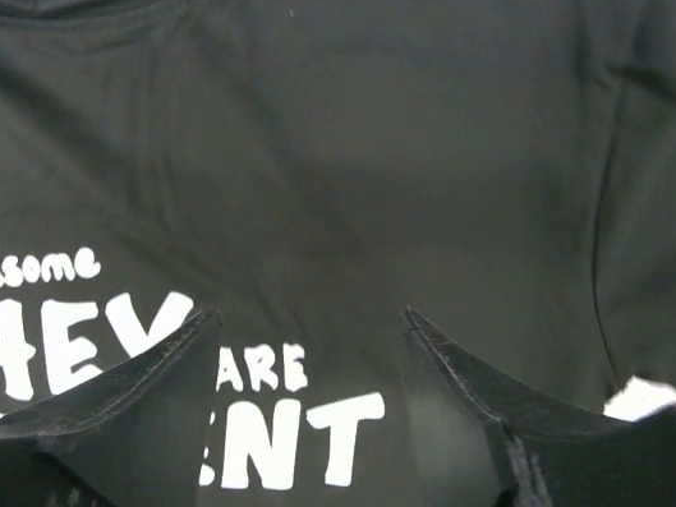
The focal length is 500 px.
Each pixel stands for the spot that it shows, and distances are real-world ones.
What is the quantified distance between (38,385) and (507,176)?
229 mm

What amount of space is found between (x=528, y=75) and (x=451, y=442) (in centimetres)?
16.1

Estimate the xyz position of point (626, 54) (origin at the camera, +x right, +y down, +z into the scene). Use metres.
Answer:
(0.111, -0.076, 0.192)

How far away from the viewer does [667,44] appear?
0.191 meters

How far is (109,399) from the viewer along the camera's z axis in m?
0.083

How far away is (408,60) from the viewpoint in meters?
0.194

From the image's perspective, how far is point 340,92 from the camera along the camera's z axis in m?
0.197

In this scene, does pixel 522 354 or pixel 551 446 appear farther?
pixel 522 354

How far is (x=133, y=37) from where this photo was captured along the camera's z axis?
0.627 feet

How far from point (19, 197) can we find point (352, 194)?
13.8 centimetres

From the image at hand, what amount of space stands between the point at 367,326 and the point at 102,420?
0.510 feet

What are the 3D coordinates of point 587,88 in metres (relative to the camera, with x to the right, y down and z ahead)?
(0.097, -0.064, 0.196)

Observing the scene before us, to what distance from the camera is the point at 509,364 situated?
22.2 centimetres

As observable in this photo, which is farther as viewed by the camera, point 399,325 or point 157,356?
point 399,325

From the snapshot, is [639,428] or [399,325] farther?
[399,325]

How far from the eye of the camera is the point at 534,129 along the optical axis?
0.201 meters

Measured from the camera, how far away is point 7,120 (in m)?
0.196

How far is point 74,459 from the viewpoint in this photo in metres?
0.062

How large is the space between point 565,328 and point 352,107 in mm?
132

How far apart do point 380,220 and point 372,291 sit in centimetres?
3.1

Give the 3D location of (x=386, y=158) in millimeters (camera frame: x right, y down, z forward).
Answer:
(20, -38, 204)

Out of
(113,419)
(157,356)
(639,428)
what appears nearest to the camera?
(639,428)

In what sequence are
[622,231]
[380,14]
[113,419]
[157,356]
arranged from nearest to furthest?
1. [113,419]
2. [157,356]
3. [380,14]
4. [622,231]
